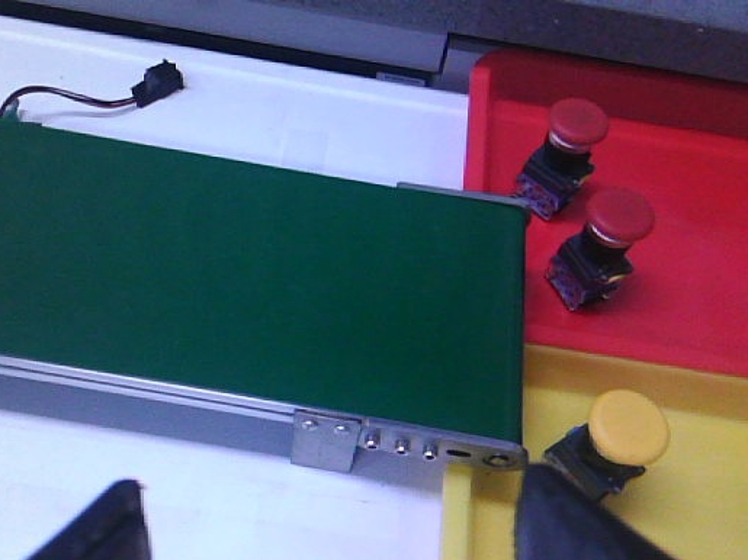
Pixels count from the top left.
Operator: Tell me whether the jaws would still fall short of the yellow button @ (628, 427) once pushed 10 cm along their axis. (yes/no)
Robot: Yes.
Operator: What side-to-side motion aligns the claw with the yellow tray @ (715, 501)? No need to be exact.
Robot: About 21 cm right.
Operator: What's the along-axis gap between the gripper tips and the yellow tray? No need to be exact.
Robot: Something like 25 cm.
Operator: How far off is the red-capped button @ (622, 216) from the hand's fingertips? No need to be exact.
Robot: About 34 cm.
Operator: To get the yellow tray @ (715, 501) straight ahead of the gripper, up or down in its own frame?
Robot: You'd move down.
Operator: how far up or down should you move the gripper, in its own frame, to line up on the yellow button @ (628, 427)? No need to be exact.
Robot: Go 9 cm down.
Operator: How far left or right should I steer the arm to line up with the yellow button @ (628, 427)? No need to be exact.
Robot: 14 cm right or so.
